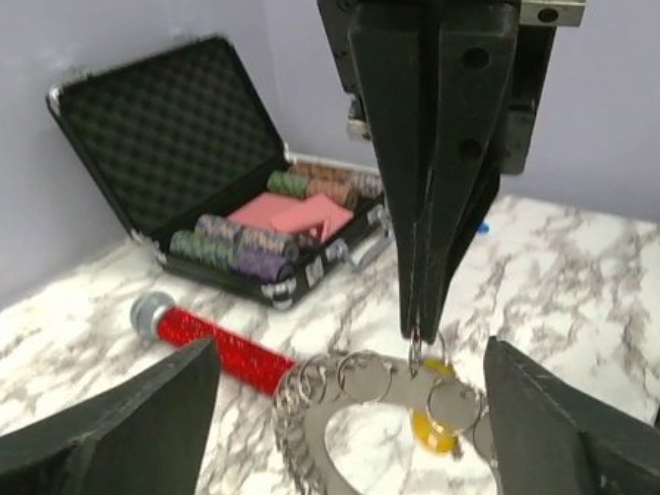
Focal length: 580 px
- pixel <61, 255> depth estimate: 31.2 inches
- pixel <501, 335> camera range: 22.9 inches
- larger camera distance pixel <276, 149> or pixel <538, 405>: pixel <276, 149>
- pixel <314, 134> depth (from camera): 41.9 inches
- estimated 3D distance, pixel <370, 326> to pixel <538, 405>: 20.5 inches
